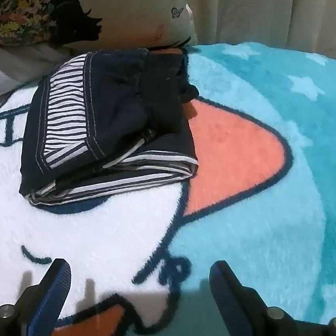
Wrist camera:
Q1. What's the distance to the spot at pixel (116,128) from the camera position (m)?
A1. Its depth is about 0.186m.

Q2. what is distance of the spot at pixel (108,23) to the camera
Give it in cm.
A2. The depth is 25.5cm.

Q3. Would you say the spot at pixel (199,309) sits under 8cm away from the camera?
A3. Nope

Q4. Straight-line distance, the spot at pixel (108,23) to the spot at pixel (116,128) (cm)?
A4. My estimate is 16.6cm.

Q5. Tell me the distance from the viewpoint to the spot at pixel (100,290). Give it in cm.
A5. I'd say 15.1cm.

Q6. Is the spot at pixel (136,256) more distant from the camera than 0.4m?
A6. Nope

